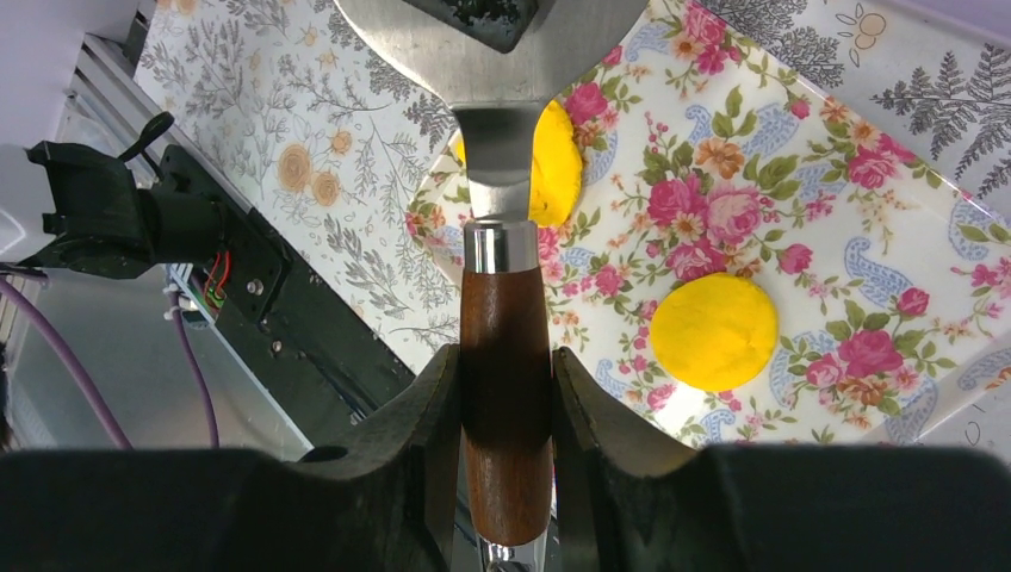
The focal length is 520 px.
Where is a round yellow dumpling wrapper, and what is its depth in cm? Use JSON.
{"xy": [714, 330], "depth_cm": 27.4}
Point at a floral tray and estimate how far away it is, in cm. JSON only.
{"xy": [749, 184], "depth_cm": 27.0}
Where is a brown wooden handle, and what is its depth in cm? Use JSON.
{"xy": [503, 318], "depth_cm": 12.6}
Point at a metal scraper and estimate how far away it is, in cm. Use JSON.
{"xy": [496, 82], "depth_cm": 12.6}
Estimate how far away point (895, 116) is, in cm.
24.3
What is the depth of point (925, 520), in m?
0.031
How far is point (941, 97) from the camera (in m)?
0.235
